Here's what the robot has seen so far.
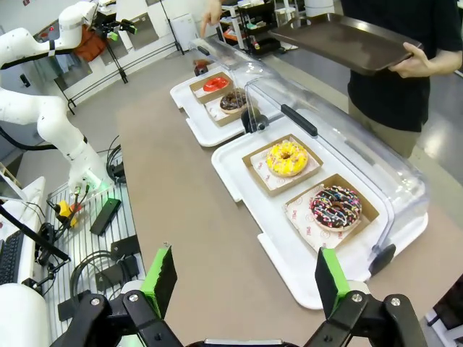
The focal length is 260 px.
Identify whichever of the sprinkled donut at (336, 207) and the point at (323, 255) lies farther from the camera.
The sprinkled donut at (336, 207).
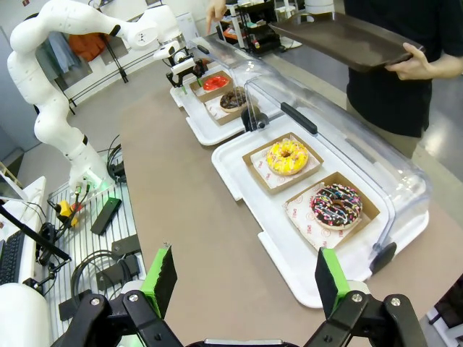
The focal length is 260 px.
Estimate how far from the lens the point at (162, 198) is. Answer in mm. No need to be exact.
642 millimeters.
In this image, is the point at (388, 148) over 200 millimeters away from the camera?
Yep.
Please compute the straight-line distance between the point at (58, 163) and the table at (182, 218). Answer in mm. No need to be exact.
2778 millimeters.
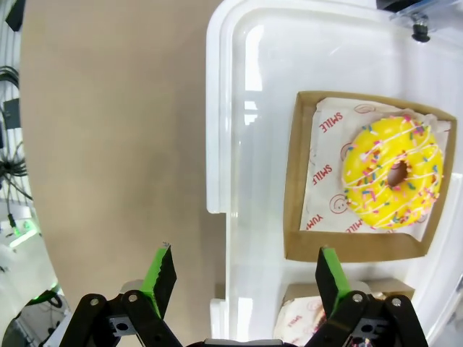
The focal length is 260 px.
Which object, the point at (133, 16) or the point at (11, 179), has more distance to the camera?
The point at (11, 179).
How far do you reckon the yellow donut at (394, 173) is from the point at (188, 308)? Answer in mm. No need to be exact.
258 millimeters.
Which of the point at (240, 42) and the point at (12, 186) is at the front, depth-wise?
The point at (240, 42).
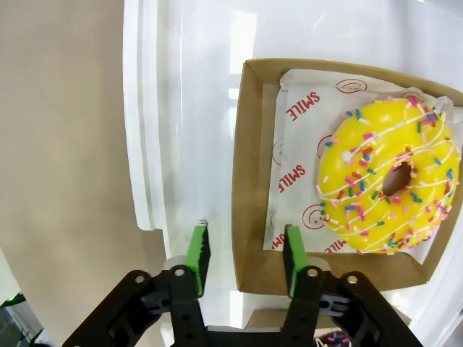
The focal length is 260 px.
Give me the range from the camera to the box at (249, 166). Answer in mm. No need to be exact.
139 millimeters.
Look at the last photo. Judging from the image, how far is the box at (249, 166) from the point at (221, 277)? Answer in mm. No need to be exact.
95 millimeters.
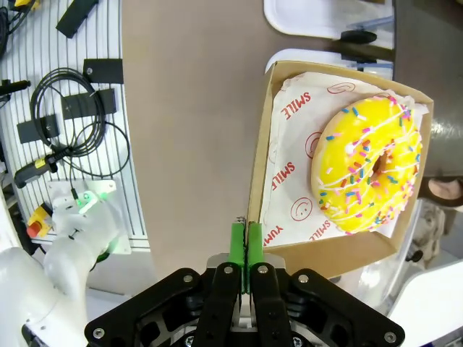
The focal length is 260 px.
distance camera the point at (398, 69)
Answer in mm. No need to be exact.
244 millimeters.
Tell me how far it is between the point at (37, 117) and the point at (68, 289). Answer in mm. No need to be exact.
438 millimeters.
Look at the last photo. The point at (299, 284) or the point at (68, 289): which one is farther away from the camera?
The point at (68, 289).
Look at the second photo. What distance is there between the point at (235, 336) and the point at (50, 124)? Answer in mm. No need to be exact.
829 millimeters.
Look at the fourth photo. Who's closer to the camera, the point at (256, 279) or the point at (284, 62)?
The point at (284, 62).
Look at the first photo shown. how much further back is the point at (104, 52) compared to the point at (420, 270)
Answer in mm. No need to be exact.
3014 millimeters.
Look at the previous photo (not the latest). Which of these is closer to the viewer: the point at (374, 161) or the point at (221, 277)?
The point at (374, 161).
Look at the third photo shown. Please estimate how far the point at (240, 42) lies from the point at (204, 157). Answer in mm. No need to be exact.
100 millimeters.
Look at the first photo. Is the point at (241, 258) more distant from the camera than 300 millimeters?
Yep.
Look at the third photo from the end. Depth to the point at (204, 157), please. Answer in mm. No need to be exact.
223 millimeters.
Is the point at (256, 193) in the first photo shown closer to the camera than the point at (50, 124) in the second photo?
Yep.
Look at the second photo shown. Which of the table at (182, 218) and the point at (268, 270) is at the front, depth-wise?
The point at (268, 270).
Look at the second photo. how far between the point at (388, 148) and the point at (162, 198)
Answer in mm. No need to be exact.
514 millimeters.
